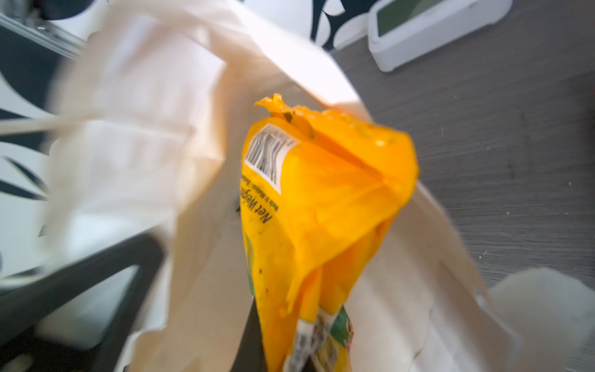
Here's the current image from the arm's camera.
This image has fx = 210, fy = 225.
Q1. From the camera's point of view, which is nearer: the surface at (387, 44) or the surface at (88, 18)?
A1. The surface at (387, 44).

Q2. Calculate the distance from the surface at (88, 18) to the surface at (425, 86).
A2. 60.0 cm.

Q3. What distance is the surface at (437, 102) from the camera at?
A3. 25.1 cm.

Q4. The surface at (425, 86) is how far from the camera?
A4. 26.4 cm.

Q5. From the camera's point of view, which is nearer: the surface at (61, 52) or the surface at (302, 170)?
A5. The surface at (302, 170).

